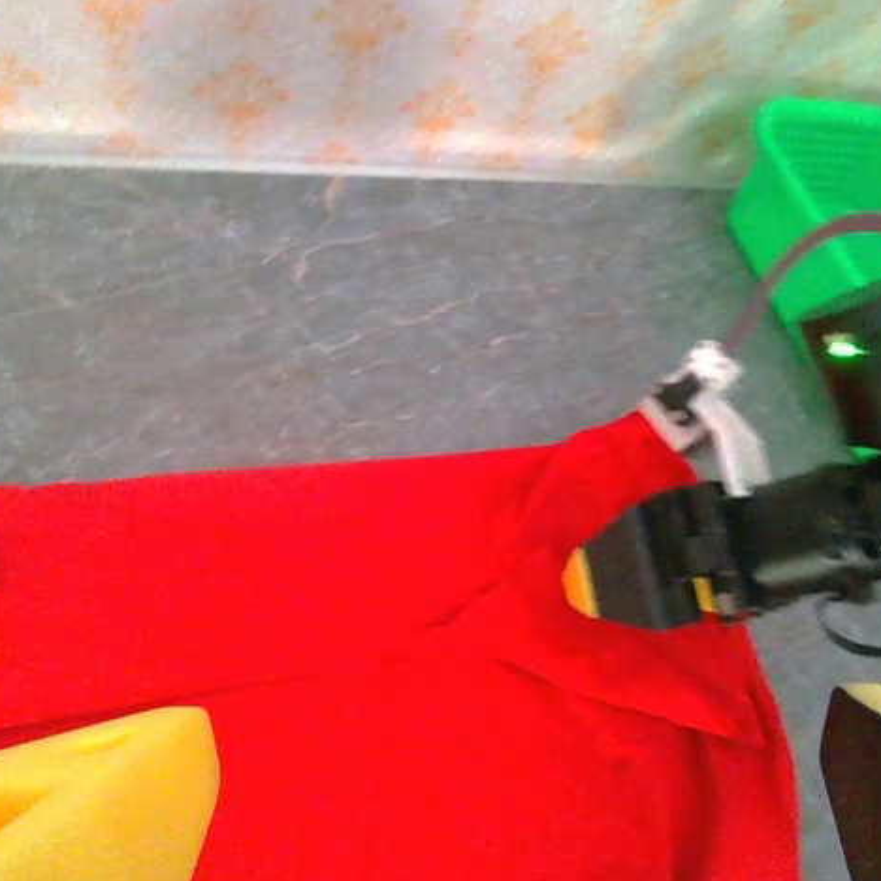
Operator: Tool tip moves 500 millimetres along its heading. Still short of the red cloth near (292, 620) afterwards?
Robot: Nope
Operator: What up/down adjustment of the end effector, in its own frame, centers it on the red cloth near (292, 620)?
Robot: Move 166 millimetres down.
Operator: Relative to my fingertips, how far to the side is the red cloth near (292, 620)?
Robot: It comes to 112 millimetres left.
